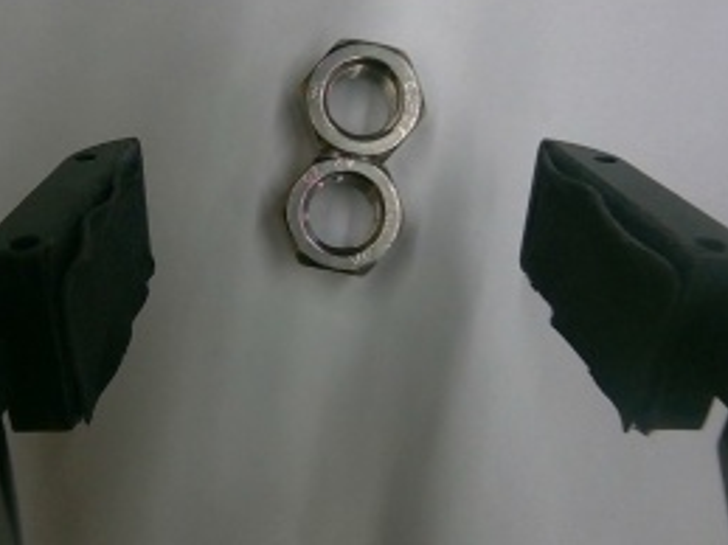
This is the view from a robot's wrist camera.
[request] the small steel hex nut at x=335, y=169, width
Give it in mm.
[reply] 22 millimeters
